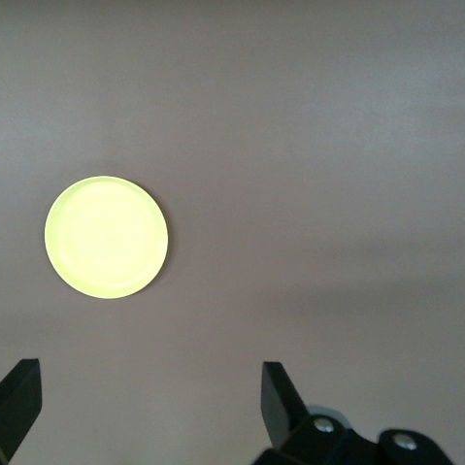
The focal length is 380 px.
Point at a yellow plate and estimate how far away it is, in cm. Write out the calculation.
Location: (105, 233)
Endpoints: (45, 236), (167, 236)
Size in pixels = 167 − 45 = 122 px
Actual size ≈ 18.3 cm
Depth = focal length × actual size / size in pixels = 380 × 18.3 / 122 = 57.0 cm
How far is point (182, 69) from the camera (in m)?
0.53
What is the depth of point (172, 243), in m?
0.57
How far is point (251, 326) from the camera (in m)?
0.58
